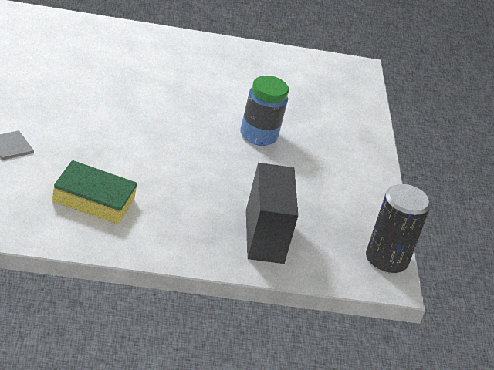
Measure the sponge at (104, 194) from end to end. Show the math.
Actual size ~ 11.0 cm
Edge pixels: (58, 179), (130, 204)
Size in the image = sqrt((130 - 58)**2 + (204 - 179)**2) = 76 px
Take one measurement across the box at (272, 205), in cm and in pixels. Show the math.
Actual size ~ 14.1 cm
Edge pixels: (265, 260), (278, 165)
Size in the image = sqrt((278 - 265)**2 + (260 - 165)**2) = 96 px
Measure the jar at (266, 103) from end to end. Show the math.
Actual size ~ 11.2 cm
Edge pixels: (256, 144), (273, 76)
Size in the image = sqrt((273 - 256)**2 + (144 - 76)**2) = 70 px
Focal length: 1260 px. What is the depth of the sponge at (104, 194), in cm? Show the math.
Distance from the camera = focal length * actual size / size in the image = 1260 * 11.0 / 76 = 182.4 cm
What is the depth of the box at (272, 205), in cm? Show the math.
Distance from the camera = focal length * actual size / size in the image = 1260 * 14.1 / 96 = 185.1 cm
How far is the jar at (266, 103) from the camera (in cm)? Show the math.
Distance from the camera = focal length * actual size / size in the image = 1260 * 11.2 / 70 = 201.6 cm
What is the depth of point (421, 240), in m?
3.28
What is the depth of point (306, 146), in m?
2.05
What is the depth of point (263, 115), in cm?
198.5
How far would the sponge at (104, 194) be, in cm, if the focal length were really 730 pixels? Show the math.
Distance from the camera = focal length * actual size / size in the image = 730 * 11.0 / 76 = 105.7 cm
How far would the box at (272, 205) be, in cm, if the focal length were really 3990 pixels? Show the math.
Distance from the camera = focal length * actual size / size in the image = 3990 * 14.1 / 96 = 586.0 cm
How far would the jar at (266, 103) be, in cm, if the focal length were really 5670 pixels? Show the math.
Distance from the camera = focal length * actual size / size in the image = 5670 * 11.2 / 70 = 907.2 cm
